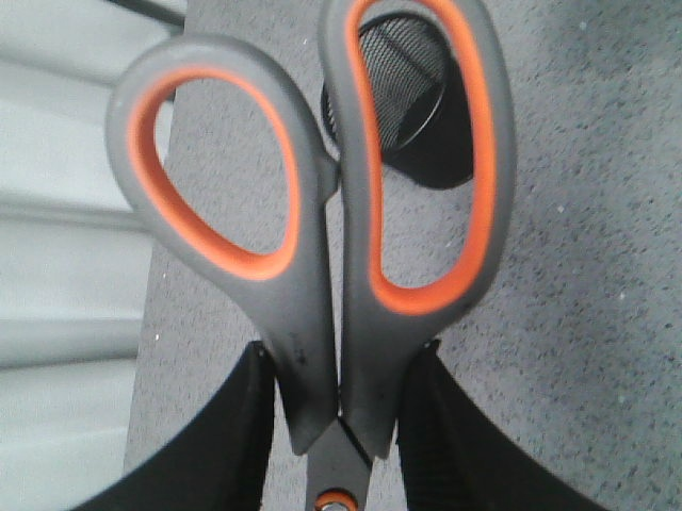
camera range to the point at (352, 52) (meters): 0.092
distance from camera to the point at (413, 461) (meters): 0.095
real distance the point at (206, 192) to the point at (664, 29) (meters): 0.403
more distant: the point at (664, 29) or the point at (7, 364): point at (7, 364)
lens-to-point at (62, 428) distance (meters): 0.476
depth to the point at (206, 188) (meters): 0.534
